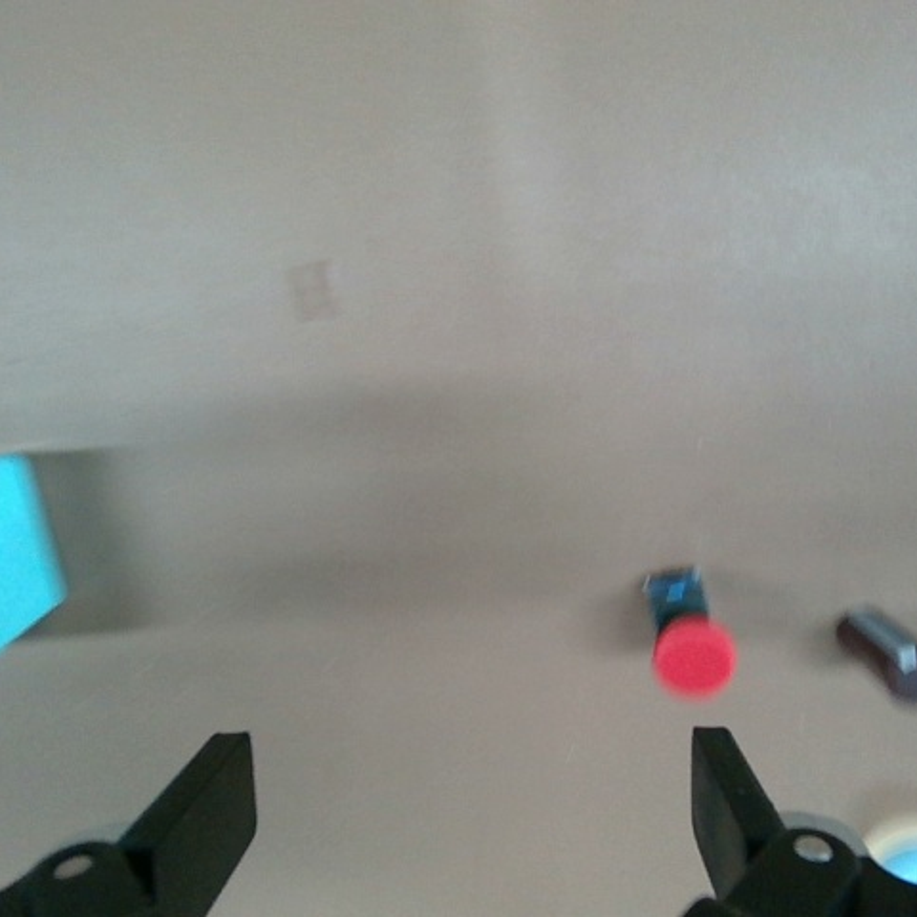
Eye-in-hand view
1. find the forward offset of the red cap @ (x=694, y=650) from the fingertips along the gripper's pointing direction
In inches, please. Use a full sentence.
Moving straight along its axis, the tool tip reaches the level of the red cap @ (x=694, y=650) after 6.9 in.
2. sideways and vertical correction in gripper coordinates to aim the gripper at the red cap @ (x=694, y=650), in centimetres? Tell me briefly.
Go 8.9 cm to the right and 3.8 cm down.
